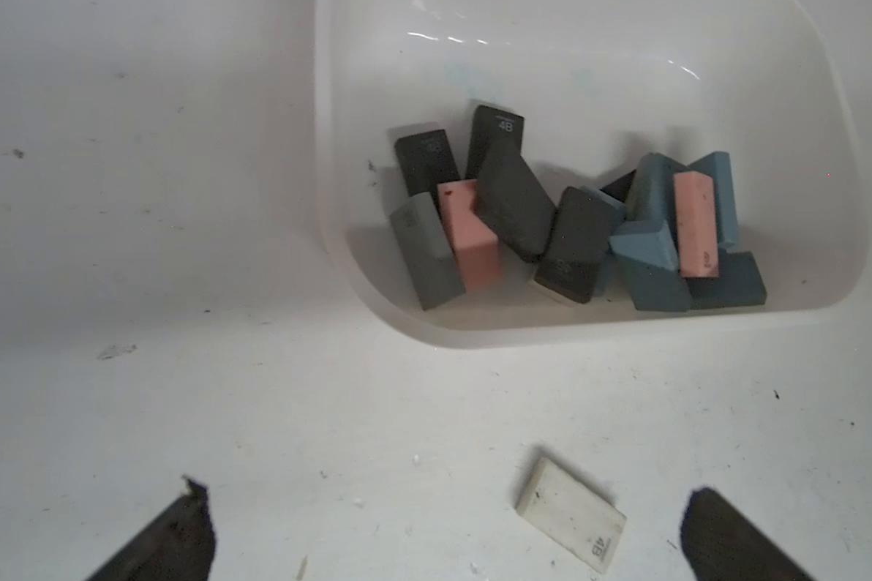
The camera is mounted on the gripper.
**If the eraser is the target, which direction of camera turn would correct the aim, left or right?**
right

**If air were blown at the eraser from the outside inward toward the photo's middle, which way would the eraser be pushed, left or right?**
left

